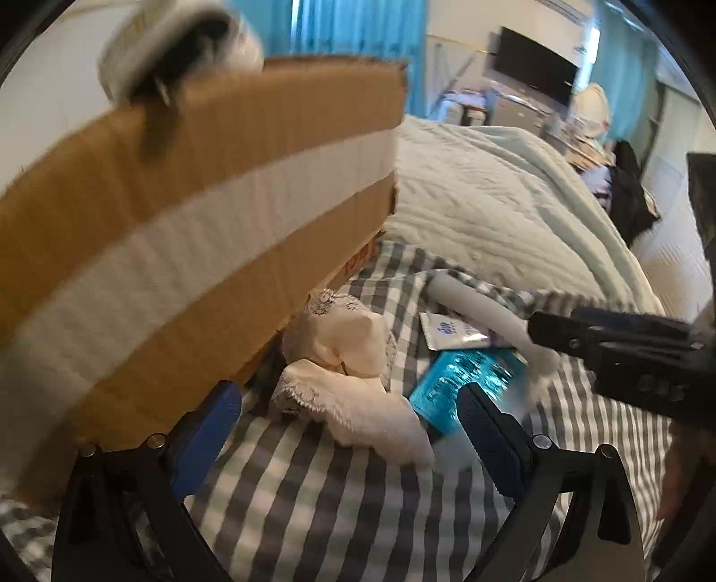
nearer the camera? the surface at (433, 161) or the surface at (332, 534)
It's the surface at (332, 534).
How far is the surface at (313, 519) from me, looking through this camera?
Close to 97mm.
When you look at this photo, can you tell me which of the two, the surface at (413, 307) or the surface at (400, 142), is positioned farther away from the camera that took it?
The surface at (400, 142), it's more distant.
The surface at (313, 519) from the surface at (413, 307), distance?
I get 149mm.
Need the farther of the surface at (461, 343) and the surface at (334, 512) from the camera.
The surface at (461, 343) is further.
